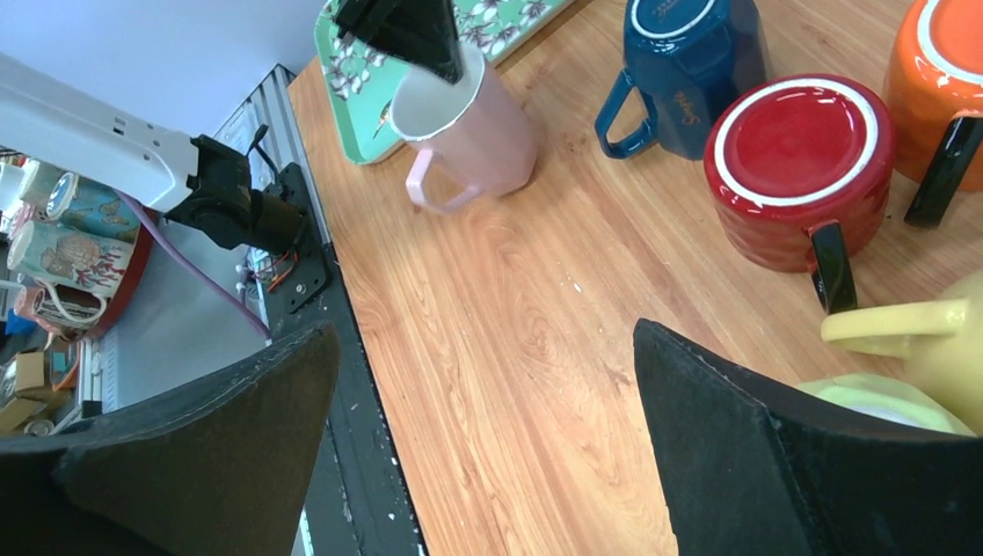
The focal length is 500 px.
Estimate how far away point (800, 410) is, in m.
0.080
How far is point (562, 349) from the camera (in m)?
0.374
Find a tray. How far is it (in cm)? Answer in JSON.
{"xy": [500, 23], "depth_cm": 49.7}
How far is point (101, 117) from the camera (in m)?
0.401
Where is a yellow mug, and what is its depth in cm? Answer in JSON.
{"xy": [926, 333], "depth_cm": 20.2}
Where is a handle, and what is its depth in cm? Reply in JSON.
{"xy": [619, 150], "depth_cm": 37.3}
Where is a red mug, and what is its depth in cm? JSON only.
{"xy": [800, 145], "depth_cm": 24.3}
